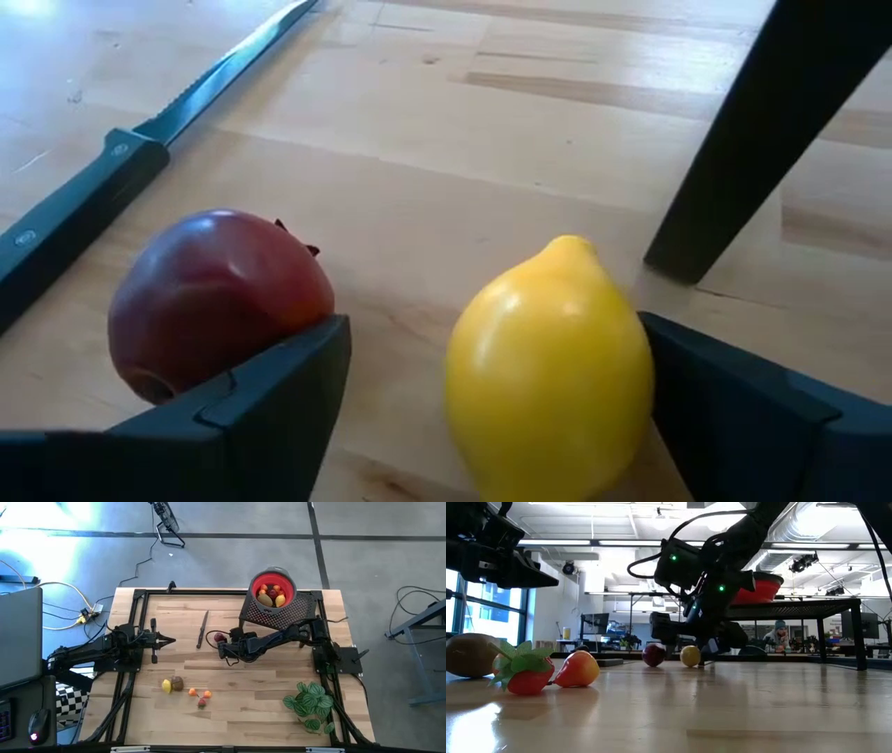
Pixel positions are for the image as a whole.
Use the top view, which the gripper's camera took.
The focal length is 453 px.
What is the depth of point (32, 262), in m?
0.141
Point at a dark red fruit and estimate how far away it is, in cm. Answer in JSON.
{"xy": [209, 315], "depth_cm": 8.9}
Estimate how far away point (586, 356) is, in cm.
8.2
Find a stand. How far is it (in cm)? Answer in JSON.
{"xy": [759, 125], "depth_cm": 7.8}
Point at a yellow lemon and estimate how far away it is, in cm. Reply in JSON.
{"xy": [550, 369], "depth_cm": 8.1}
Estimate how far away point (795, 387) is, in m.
0.067
